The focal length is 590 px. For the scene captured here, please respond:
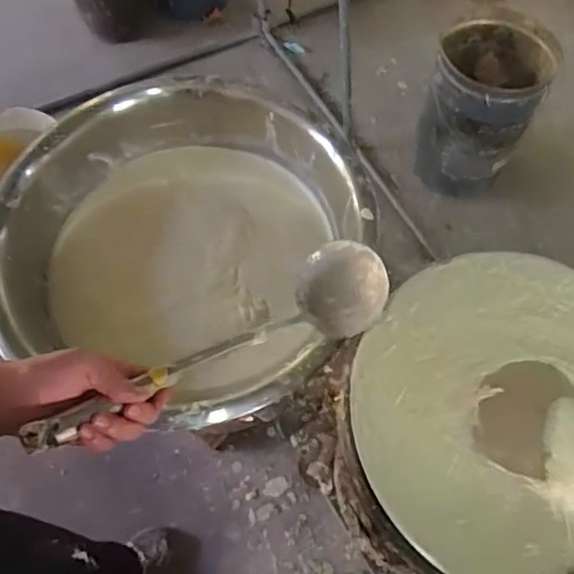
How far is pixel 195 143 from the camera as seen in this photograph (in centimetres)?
102.7

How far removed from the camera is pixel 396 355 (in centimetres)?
68.6

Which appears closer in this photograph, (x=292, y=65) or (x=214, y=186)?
(x=214, y=186)

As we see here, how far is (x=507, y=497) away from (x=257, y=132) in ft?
2.248

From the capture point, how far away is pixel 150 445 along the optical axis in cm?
143.3

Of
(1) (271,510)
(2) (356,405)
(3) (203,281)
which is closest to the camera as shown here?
(2) (356,405)

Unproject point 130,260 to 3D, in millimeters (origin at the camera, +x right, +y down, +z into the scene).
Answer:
(-256, -44, 966)

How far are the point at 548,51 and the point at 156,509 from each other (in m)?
1.498

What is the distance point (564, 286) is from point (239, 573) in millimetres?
1000

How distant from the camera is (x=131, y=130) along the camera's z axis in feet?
3.279

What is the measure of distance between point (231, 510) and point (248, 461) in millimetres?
116

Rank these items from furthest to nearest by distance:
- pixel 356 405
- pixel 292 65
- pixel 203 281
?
1. pixel 292 65
2. pixel 203 281
3. pixel 356 405

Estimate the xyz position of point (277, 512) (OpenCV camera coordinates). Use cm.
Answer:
(-2.2, 52.4, 139.3)

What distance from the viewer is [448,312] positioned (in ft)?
2.315

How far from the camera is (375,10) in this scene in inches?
79.09

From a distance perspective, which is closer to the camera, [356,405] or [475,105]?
[356,405]

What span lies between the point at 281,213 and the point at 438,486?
1.694ft

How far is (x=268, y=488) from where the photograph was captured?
4.654 ft

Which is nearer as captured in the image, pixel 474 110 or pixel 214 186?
pixel 214 186

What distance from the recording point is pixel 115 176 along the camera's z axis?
3.311ft

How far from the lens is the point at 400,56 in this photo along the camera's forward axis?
6.198 ft

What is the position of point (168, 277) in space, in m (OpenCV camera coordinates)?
(-0.191, -0.016, 0.953)

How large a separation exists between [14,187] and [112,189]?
0.531 feet
